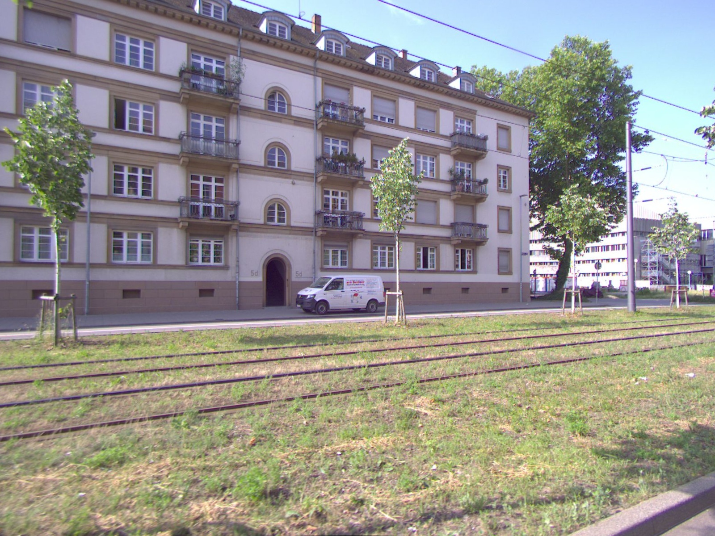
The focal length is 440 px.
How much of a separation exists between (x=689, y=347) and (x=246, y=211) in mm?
20766

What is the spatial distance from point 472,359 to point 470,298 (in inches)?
1001

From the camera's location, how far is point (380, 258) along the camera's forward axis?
29.6 metres

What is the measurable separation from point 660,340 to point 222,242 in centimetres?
1988

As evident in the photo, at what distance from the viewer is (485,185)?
34.4 metres

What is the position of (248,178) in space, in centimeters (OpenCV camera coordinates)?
(-615, -484, 2472)

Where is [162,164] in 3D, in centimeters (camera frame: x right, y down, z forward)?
(-1000, -511, 2242)

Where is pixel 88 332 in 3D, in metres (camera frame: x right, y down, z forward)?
(-8.13, 1.86, 13.13)

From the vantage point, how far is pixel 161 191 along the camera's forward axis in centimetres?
2239

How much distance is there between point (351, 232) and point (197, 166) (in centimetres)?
987

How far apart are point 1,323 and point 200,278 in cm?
889

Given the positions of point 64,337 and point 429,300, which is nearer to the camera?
point 64,337

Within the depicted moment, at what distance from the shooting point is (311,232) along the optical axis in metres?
26.6

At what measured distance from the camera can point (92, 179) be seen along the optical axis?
2084cm

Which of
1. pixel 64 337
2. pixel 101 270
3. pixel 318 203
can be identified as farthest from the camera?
pixel 318 203

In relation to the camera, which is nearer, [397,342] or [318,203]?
[397,342]

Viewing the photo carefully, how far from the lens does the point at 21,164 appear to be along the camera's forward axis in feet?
64.4

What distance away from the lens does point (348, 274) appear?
2306 cm

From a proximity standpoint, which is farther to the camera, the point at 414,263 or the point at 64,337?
the point at 414,263

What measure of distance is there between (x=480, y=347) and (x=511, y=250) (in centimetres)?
2748

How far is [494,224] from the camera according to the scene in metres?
34.8

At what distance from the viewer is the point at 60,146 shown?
993 cm

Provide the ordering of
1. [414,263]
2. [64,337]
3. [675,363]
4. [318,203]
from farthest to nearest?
[414,263]
[318,203]
[64,337]
[675,363]
